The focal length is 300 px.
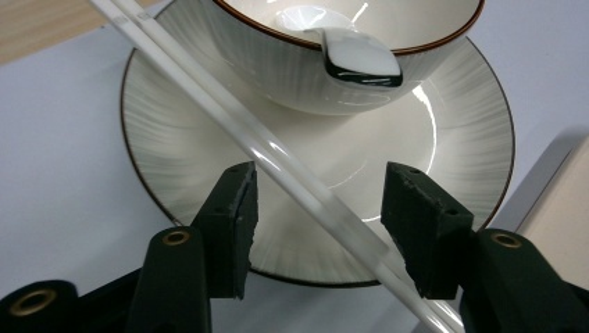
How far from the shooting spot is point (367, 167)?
0.155 m

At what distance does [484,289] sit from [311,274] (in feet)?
0.191

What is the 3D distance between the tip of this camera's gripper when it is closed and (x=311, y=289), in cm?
5.0

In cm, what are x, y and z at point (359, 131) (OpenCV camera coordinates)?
(3.6, -1.9, 16.4)

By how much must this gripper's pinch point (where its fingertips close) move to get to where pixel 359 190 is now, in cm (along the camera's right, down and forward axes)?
(2.2, 0.6, 3.5)

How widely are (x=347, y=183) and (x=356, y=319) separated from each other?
6.1 cm

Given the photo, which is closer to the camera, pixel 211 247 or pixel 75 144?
pixel 211 247

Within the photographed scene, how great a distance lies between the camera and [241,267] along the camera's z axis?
0.073 m

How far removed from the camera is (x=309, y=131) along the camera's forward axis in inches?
6.30

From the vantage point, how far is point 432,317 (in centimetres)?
8.5

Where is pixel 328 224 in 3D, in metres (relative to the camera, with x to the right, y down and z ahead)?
(0.012, 0.020, 0.105)

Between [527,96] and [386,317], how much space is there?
17.4 cm

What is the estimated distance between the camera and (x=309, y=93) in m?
0.110

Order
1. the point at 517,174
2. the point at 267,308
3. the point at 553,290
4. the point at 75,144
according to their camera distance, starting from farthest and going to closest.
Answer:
the point at 517,174
the point at 75,144
the point at 267,308
the point at 553,290

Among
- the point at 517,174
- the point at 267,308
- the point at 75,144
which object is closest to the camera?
the point at 267,308

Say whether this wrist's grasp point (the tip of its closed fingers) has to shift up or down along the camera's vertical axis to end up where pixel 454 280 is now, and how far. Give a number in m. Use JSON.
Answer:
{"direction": "down", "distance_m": 0.021}

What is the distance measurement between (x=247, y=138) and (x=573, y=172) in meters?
0.186

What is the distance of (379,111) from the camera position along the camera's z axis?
0.561 feet

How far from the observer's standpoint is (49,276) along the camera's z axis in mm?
122

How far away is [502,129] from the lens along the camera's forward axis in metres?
0.143

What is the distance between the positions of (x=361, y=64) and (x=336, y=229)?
0.202 ft

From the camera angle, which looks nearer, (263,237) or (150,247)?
(150,247)

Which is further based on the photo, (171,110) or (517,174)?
(517,174)

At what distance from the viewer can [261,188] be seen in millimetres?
138

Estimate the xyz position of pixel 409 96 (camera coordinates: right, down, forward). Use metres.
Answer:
(0.067, -0.040, 0.173)

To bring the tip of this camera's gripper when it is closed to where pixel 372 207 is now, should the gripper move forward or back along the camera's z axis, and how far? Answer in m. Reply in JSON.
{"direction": "forward", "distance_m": 0.031}

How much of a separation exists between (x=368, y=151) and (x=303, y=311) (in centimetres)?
8.4
